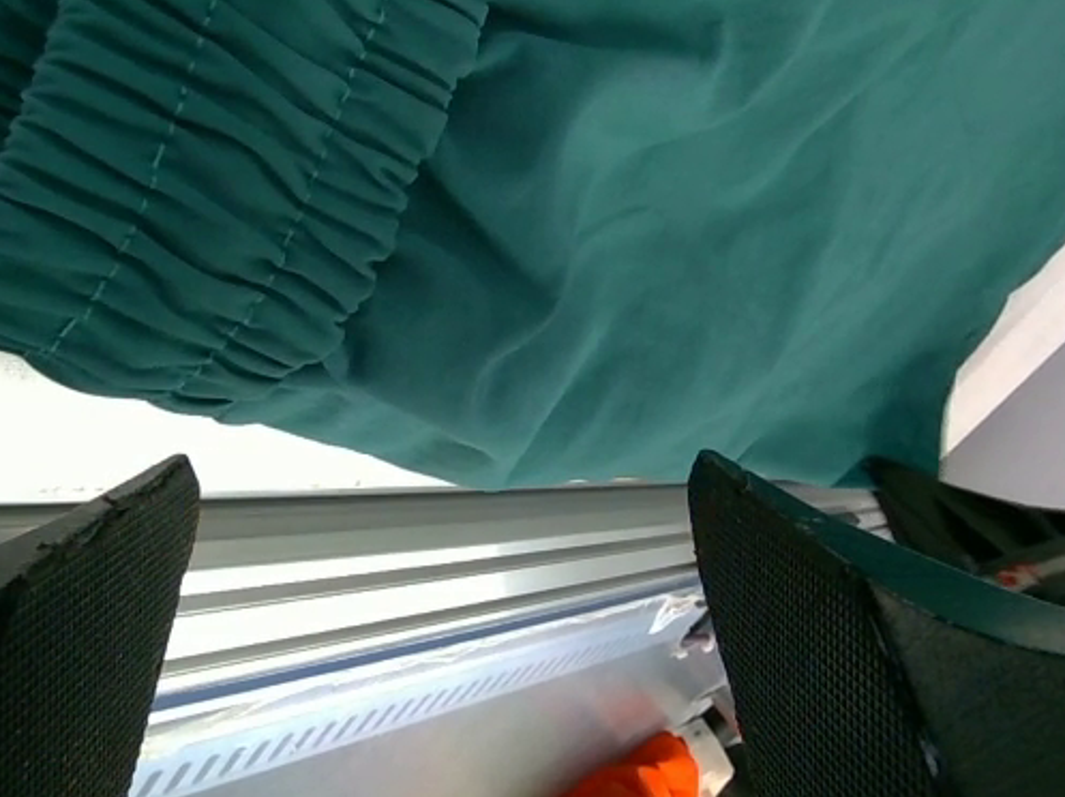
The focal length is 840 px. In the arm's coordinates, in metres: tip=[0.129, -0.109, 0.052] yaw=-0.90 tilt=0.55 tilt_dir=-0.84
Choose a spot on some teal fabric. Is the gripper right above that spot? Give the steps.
Teal fabric: at (472, 159)
Where the gripper would land: (433, 420)
Offset right in the image ≈ 0.009 m
Offset up in the image ≈ 0.054 m
Image right, in the arm's axes = (cos(yaw), sin(yaw)) = (cos(-0.90), sin(-0.90)) = (0.622, -0.783)
Image up, in the arm's axes = (-sin(yaw), cos(yaw)) = (0.783, 0.622)
Move = offset right × image right + offset up × image up = 0.009 × (0.622, -0.783) + 0.054 × (0.783, 0.622) = (0.048, 0.027) m
Goal = tip + move = (0.129, -0.109) + (0.048, 0.027) = (0.177, -0.082) m
Length of the move = √(0.048² + 0.027²) = 0.055 m
Lined up (within 0.02 m)? 0.055 ≥ 0.02, so no
